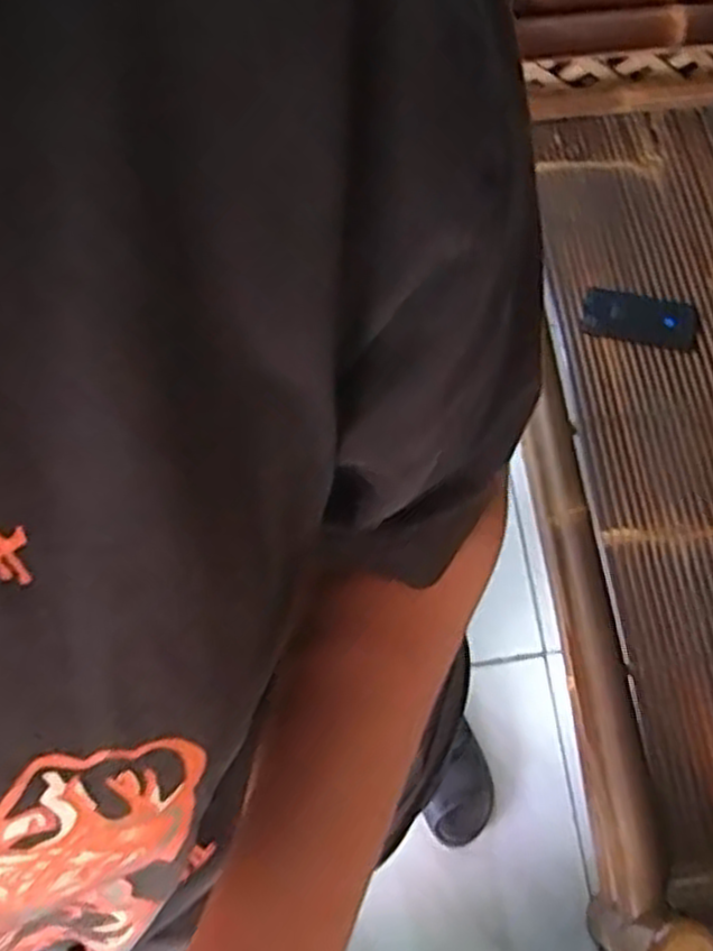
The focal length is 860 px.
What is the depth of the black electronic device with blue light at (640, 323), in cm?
124.4
